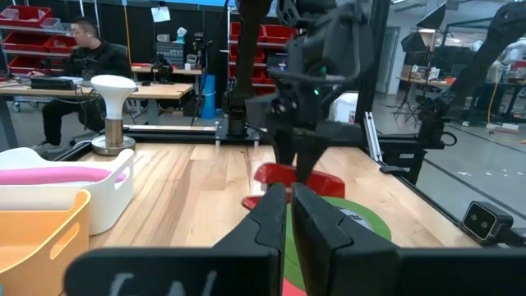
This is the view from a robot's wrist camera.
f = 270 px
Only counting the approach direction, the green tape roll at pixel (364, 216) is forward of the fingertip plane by 167 mm.
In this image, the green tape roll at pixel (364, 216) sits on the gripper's right.
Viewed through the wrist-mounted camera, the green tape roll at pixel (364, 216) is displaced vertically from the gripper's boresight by 122 mm down.
